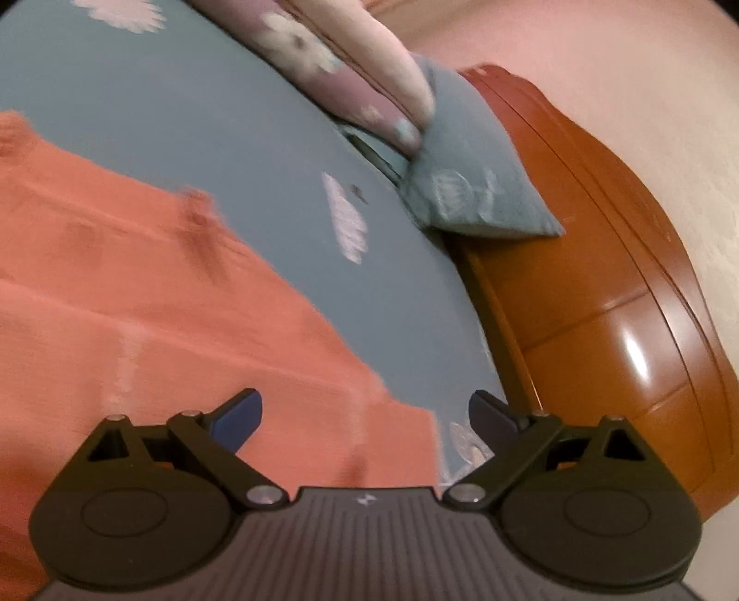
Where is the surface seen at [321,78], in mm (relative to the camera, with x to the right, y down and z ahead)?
(-79, -409, 498)

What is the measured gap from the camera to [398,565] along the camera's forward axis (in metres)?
0.043

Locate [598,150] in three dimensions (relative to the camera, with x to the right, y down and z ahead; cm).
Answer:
(75.0, -52.3, 83.2)

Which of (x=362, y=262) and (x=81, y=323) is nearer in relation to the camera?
(x=81, y=323)

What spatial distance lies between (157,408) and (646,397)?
2.800 ft

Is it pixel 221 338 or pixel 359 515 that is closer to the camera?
pixel 359 515

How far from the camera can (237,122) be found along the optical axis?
283mm

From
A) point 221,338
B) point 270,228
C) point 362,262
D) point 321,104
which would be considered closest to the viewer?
point 221,338

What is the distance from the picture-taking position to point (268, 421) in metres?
0.152

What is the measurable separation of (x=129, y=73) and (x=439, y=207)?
0.613 m

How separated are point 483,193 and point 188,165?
2.085 ft

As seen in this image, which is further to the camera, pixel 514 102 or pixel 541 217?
pixel 514 102

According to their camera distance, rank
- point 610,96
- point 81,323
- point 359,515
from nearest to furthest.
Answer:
point 359,515 < point 81,323 < point 610,96

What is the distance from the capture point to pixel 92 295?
102 millimetres

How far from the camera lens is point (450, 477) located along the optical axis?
0.329 m

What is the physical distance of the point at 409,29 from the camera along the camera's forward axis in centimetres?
157.6

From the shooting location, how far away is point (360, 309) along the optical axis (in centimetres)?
32.4

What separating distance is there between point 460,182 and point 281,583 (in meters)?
0.744

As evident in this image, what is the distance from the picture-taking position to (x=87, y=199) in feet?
0.387

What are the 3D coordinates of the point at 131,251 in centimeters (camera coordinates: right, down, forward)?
(-10.8, -2.8, 12.9)

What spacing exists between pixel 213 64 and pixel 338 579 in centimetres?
44.5

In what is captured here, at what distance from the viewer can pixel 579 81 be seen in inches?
37.40

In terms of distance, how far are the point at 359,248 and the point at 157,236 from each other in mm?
265
